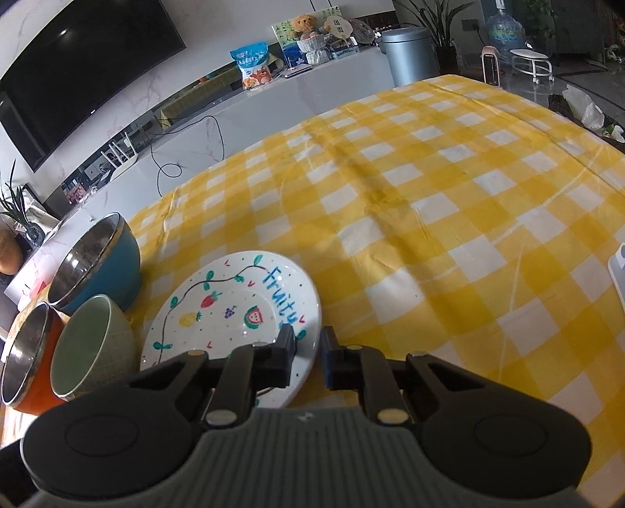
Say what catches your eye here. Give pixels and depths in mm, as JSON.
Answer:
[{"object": "yellow-and-white checked tablecloth", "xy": [430, 203], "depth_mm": 211}, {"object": "round white ceramic plate", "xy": [234, 313], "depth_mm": 197}]

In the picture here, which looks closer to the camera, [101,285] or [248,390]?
[248,390]

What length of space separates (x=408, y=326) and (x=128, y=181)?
5.107 feet

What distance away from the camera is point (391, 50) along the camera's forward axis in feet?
3.437

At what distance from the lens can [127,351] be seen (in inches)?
7.19

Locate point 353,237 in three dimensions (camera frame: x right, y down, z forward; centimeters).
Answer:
(3.4, -1.9, 21.5)

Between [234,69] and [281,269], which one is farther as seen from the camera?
[234,69]

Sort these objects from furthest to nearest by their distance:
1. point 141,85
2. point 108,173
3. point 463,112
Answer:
point 108,173, point 141,85, point 463,112

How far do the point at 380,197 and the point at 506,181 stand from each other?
11.2 cm

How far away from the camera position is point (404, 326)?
15.6 centimetres

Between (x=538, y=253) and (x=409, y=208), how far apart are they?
0.344ft

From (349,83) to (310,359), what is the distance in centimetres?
147.1

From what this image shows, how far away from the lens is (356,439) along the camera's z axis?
49mm

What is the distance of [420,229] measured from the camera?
197mm

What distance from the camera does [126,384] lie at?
6.2 cm

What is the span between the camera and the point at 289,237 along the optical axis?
0.243 metres

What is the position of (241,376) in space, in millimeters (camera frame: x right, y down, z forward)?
(-18, 31, 74)

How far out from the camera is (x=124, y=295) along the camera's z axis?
0.249m
